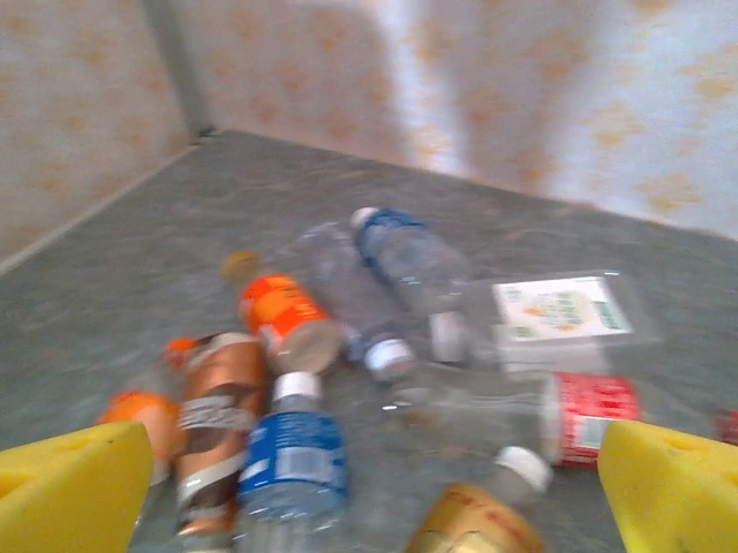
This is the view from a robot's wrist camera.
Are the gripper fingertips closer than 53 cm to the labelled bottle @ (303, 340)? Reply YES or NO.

YES

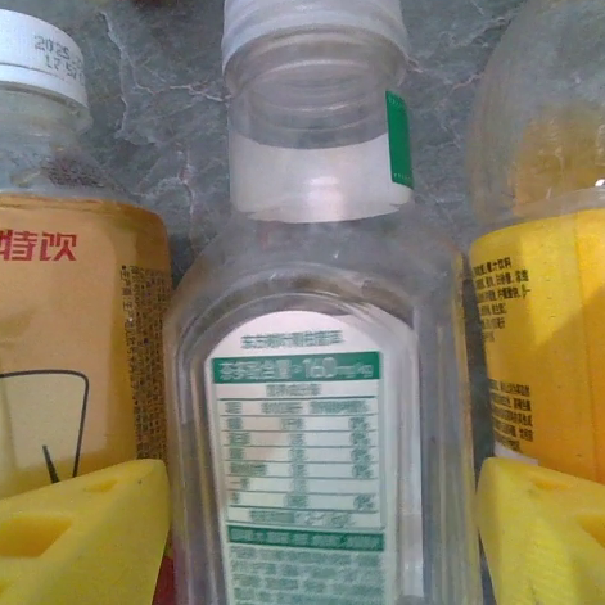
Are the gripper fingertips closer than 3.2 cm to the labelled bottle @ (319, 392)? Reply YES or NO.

YES

